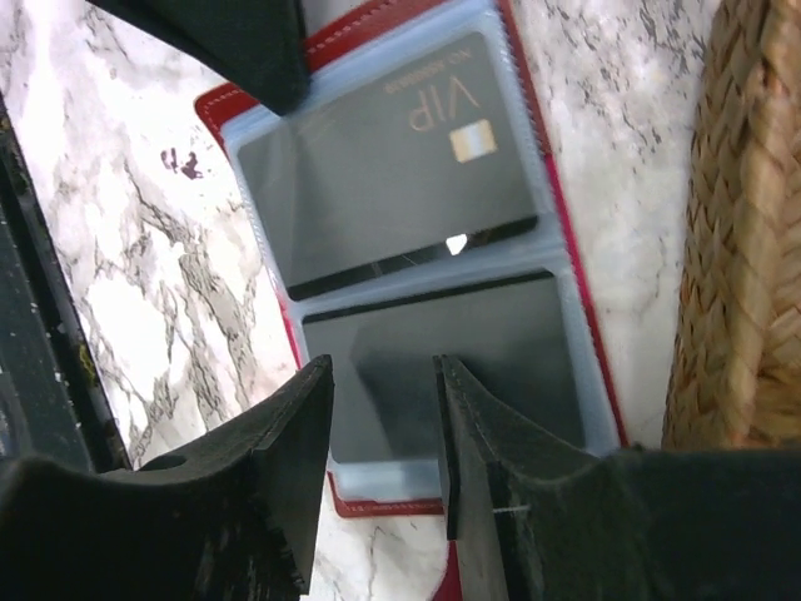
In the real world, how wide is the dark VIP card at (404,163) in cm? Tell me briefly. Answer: About 5.0 centimetres.
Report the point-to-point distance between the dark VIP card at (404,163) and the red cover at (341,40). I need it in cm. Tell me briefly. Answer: 4.1 centimetres
